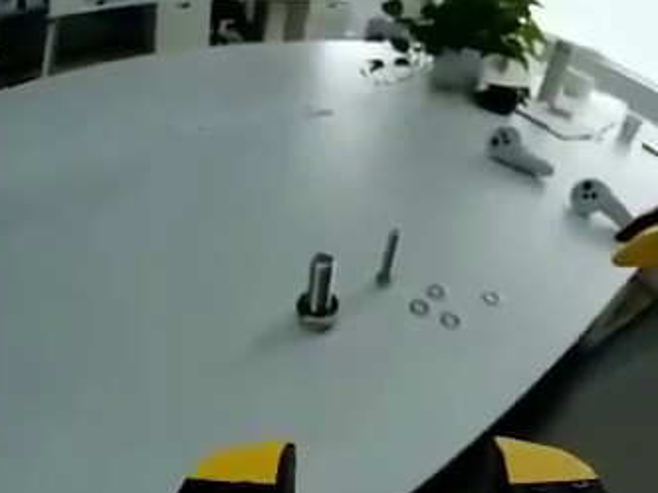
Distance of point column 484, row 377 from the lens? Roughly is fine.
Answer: 33 cm.
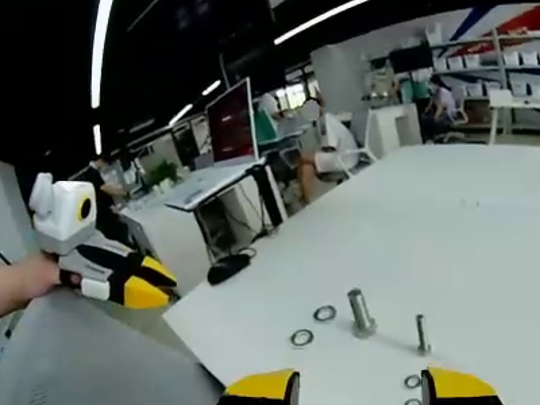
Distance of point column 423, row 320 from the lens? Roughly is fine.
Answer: 24 cm.
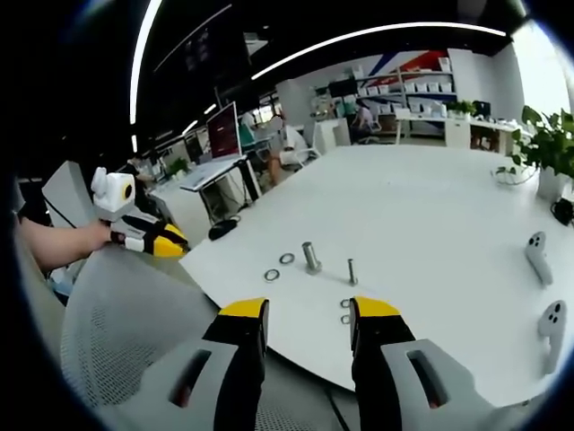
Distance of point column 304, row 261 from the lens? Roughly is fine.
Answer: 40 cm.
